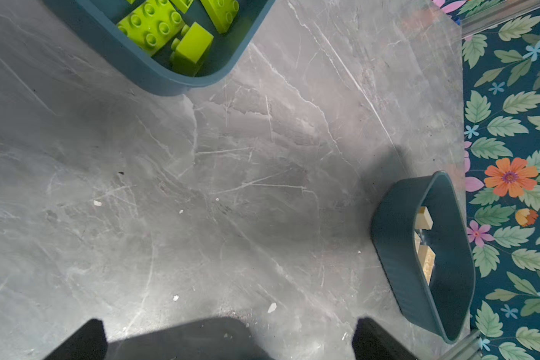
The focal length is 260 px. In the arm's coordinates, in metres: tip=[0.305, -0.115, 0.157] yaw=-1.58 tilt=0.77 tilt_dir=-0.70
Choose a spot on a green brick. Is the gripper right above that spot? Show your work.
Green brick: at (154, 22)
Spot straight below the gripper: (140, 268)
Offset right in the image ~ 0.000 m
Offset up in the image ~ 0.192 m
Image right, in the arm's axes = (cos(yaw), sin(yaw)) = (cos(-1.58), sin(-1.58)) = (-0.009, -1.000)
Image up, in the arm's axes = (-sin(yaw), cos(yaw)) = (1.000, -0.009)
Move = offset right * image right + offset up * image up = 0.000 * (-0.009, -1.000) + 0.192 * (1.000, -0.009) = (0.192, -0.002) m
New position = tip + move = (0.305, -0.115) + (0.192, -0.002) = (0.497, -0.117) m
Length of the move = sqrt(0.192**2 + (-0.002)**2) = 0.192 m
Lined up (within 0.02 m)? 0.192 >= 0.02, so no
